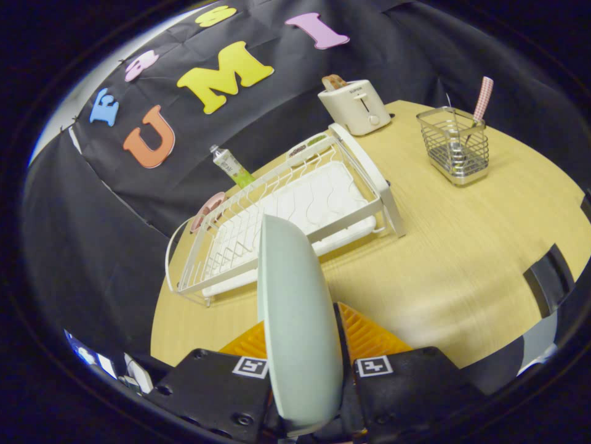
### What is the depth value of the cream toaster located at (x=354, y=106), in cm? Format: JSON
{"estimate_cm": 40.2}

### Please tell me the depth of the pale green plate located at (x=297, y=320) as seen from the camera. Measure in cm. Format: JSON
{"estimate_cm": 7.7}

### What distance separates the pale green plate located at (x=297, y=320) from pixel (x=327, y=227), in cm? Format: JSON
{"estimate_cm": 13.9}

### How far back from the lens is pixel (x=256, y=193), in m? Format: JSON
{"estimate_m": 0.581}

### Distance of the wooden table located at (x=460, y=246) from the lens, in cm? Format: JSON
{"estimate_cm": 17.0}

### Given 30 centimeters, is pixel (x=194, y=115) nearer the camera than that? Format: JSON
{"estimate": false}

